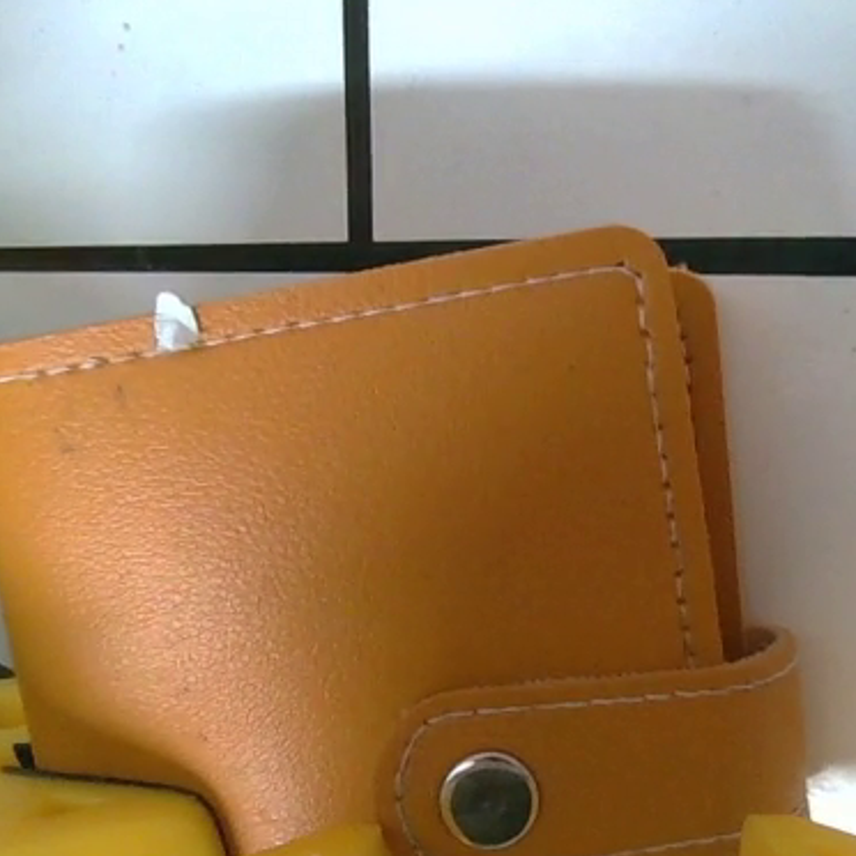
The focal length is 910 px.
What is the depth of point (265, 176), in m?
0.124
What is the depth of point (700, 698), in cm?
8.7
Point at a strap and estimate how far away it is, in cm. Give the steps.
Position in the image: (594, 753)
Edges: (380, 816), (803, 737)
Apparent size = √((803 − 380)² + (816 − 737)²) = 430 px
True size ≈ 4.3 cm
Distance = focal length × true size / apparent size = 910 × 4.3 / 430 = 9.1 cm
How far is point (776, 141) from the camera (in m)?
0.095
